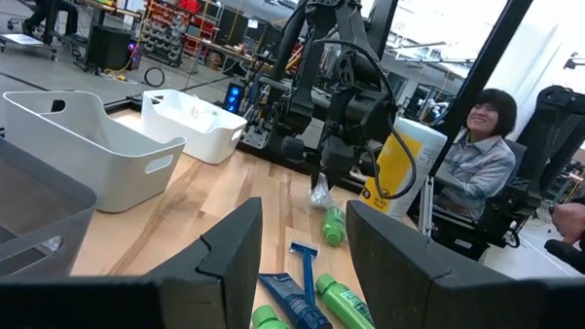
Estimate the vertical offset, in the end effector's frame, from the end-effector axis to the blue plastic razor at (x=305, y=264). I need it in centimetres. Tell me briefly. A correction of 22.5 cm down.
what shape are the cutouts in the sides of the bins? Rounded oblong slots
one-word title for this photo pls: Workbench
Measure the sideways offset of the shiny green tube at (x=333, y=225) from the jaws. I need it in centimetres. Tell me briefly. Best guess: 8.2 cm right.
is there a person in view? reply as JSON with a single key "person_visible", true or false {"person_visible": true}
